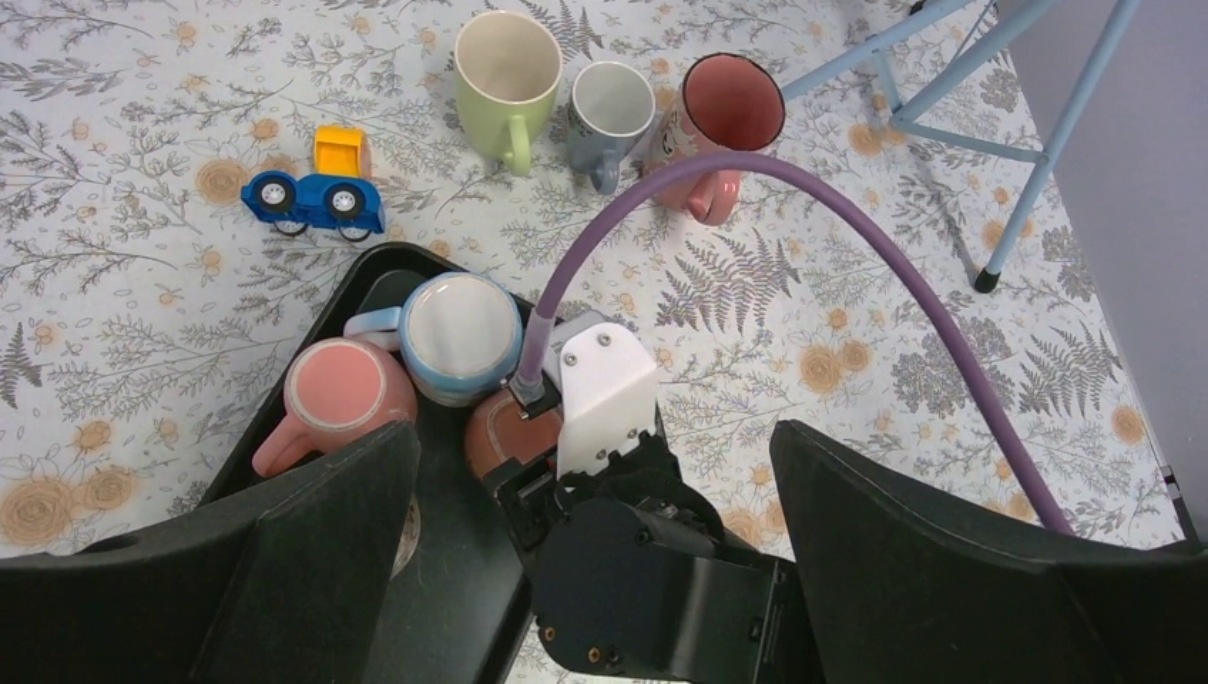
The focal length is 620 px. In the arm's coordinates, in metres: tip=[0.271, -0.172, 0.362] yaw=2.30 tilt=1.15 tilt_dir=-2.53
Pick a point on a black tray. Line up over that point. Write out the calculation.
Black tray: at (455, 609)
Going straight down, the gripper lands at: (519, 468)
Offset right in the image ≈ -0.022 m
Offset up in the image ≈ -0.091 m
Image right, in the arm's axes = (cos(yaw), sin(yaw)) = (cos(2.30), sin(2.30)) = (-0.666, 0.746)
Image up, in the arm's axes = (-sin(yaw), cos(yaw)) = (-0.746, -0.666)
Move = offset right × image right + offset up × image up = -0.022 × (-0.666, 0.746) + (-0.091) × (-0.746, -0.666) = (0.083, 0.044) m
Goal = tip + move = (0.271, -0.172) + (0.083, 0.044) = (0.354, -0.128) m
Length of the move = √(0.083² + 0.044²) = 0.094 m
Already lined up (within 0.02 m)? 0.094 ≥ 0.02, so no
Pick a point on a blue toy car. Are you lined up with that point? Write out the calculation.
Blue toy car: at (334, 203)
Going straight down, the gripper lands at: (519, 468)
Offset right in the image ≈ -0.129 m
Offset up in the image ≈ 0.196 m
Image right, in the arm's axes = (cos(yaw), sin(yaw)) = (cos(2.30), sin(2.30)) = (-0.666, 0.746)
Image up, in the arm's axes = (-sin(yaw), cos(yaw)) = (-0.746, -0.666)
Move = offset right × image right + offset up × image up = -0.129 × (-0.666, 0.746) + 0.196 × (-0.746, -0.666) = (-0.060, -0.227) m
Goal = tip + move = (0.271, -0.172) + (-0.060, -0.227) = (0.211, -0.399) m
Length of the move = √((-0.060)² + (-0.227)²) = 0.235 m
Lined up (within 0.02 m)? 0.235 ≥ 0.02, so no
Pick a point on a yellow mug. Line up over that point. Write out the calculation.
Yellow mug: at (504, 49)
Going straight down, the gripper lands at: (519, 468)
Offset right in the image ≈ -0.015 m
Offset up in the image ≈ 0.333 m
Image right, in the arm's axes = (cos(yaw), sin(yaw)) = (cos(2.30), sin(2.30)) = (-0.666, 0.746)
Image up, in the arm's axes = (-sin(yaw), cos(yaw)) = (-0.746, -0.666)
Move = offset right × image right + offset up × image up = -0.015 × (-0.666, 0.746) + 0.333 × (-0.746, -0.666) = (-0.238, -0.233) m
Goal = tip + move = (0.271, -0.172) + (-0.238, -0.233) = (0.033, -0.405) m
Length of the move = √((-0.238)² + (-0.233)²) = 0.333 m
Already lined up (within 0.02 m)? 0.333 ≥ 0.02, so no
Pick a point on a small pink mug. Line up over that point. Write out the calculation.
Small pink mug: at (722, 114)
Going straight down, the gripper lands at: (519, 468)
Offset right in the image ≈ 0.171 m
Offset up in the image ≈ 0.307 m
Image right, in the arm's axes = (cos(yaw), sin(yaw)) = (cos(2.30), sin(2.30)) = (-0.666, 0.746)
Image up, in the arm's axes = (-sin(yaw), cos(yaw)) = (-0.746, -0.666)
Move = offset right × image right + offset up × image up = 0.171 × (-0.666, 0.746) + 0.307 × (-0.746, -0.666) = (-0.343, -0.077) m
Goal = tip + move = (0.271, -0.172) + (-0.343, -0.077) = (-0.072, -0.249) m
Length of the move = √((-0.343)² + (-0.077)²) = 0.352 m
Already lined up (within 0.02 m)? 0.352 ≥ 0.02, so no
